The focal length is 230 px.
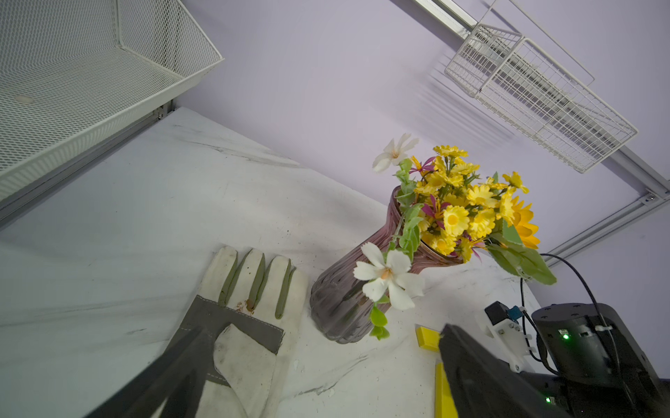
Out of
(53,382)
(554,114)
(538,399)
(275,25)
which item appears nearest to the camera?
(538,399)

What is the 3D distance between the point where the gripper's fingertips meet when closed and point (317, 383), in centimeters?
26.1

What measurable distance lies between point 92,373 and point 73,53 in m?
0.329

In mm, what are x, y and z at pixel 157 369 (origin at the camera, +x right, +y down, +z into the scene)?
(-52, 46, 71)

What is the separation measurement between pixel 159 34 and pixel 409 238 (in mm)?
413

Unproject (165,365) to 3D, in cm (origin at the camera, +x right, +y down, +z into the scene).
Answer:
(-5.1, 4.6, 7.3)

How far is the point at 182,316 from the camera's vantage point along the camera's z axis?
0.913 feet

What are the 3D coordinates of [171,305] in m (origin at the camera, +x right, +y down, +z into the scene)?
(-0.187, 0.111, 0.280)

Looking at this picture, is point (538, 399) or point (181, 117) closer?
point (538, 399)

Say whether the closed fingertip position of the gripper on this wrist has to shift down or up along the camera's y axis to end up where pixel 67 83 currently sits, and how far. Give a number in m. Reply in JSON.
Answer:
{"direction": "up", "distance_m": 0.175}

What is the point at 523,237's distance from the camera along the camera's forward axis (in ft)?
0.695

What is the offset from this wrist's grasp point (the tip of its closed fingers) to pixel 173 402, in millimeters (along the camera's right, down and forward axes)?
(-52, 11, -17)

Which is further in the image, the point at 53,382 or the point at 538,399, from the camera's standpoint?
the point at 53,382

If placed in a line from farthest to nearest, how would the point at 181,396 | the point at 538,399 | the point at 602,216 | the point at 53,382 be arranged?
the point at 602,216
the point at 53,382
the point at 181,396
the point at 538,399

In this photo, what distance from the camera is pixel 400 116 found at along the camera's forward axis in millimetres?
534

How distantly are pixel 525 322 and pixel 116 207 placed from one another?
0.615 metres

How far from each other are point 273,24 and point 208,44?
0.175m

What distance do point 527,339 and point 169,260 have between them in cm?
51.4

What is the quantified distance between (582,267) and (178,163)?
1114 millimetres

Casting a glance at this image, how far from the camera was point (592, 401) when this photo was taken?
0.801 ft

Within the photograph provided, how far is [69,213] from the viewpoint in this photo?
29.3 centimetres

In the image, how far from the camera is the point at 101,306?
9.85 inches

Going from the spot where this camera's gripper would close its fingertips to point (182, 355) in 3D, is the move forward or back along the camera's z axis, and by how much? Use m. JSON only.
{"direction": "back", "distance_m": 0.018}

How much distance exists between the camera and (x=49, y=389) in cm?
20.1

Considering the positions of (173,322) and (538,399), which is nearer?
(538,399)

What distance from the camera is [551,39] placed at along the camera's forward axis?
41.6 centimetres

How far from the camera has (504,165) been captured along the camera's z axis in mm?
600
